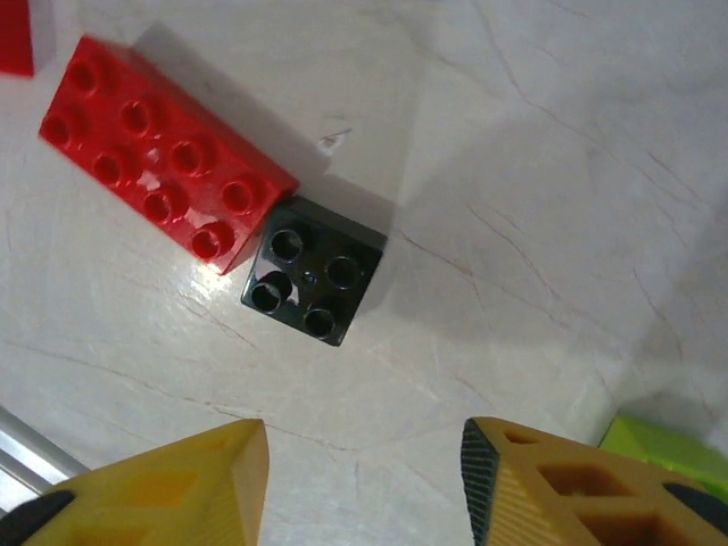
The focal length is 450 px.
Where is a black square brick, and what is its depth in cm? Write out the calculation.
Location: (315, 284)
Edge pixels: (260, 245), (363, 293)
Apparent size = √((363 - 260)² + (293 - 245)²) = 114 px
Actual size ≈ 3.1 cm
Distance = focal length · actual size / apparent size = 450 · 3.1 / 114 = 12.2 cm
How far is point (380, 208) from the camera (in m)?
0.133
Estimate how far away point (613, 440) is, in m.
0.137
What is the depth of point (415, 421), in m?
0.153
